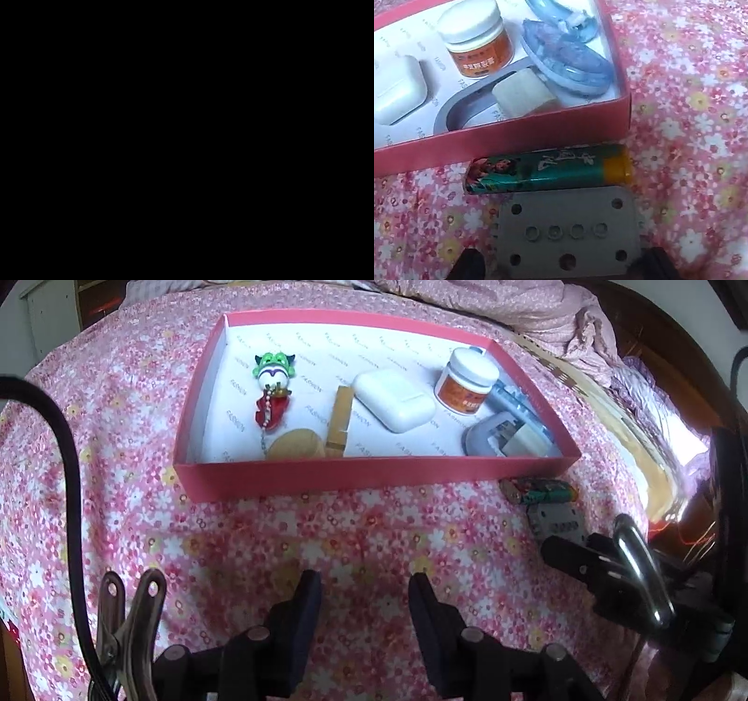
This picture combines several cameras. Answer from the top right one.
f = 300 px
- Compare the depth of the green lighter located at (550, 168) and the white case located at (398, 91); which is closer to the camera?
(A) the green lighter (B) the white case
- A
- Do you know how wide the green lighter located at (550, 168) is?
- 19 mm
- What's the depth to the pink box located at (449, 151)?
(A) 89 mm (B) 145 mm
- B
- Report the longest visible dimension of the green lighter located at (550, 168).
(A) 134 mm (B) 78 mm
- B
